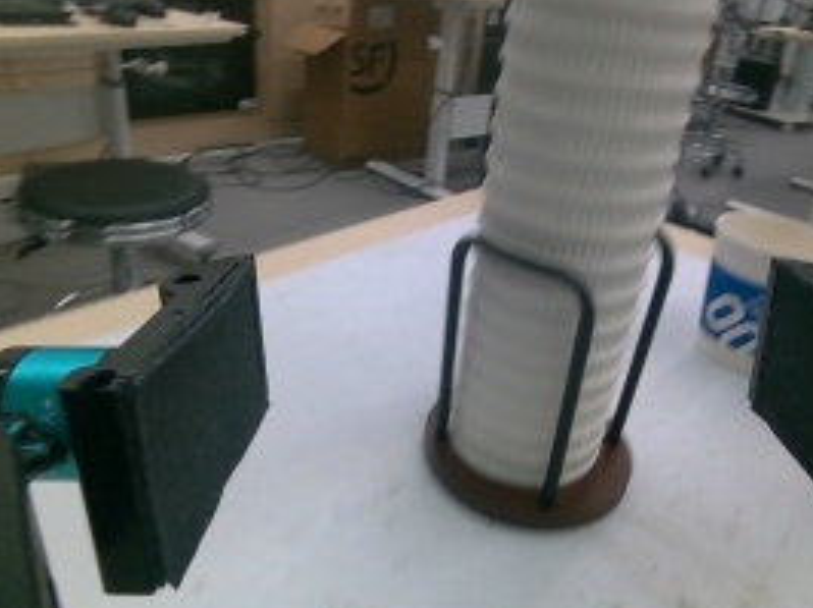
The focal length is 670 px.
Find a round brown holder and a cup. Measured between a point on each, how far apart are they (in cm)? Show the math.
Round brown holder: pixel (551, 508), depth ≈ 30.3 cm
Cup: pixel (756, 236), depth ≈ 42.5 cm
Offset across the image ≈ 20.1 cm
Depth offset = 42.5 - 30.3 = 12.2 cm
Distance = √(offset across the image² + depth offset²) = √(20.1² + 12.2²) = 23.5 cm
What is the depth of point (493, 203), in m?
0.275
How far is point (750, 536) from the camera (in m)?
0.316
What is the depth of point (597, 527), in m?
0.312
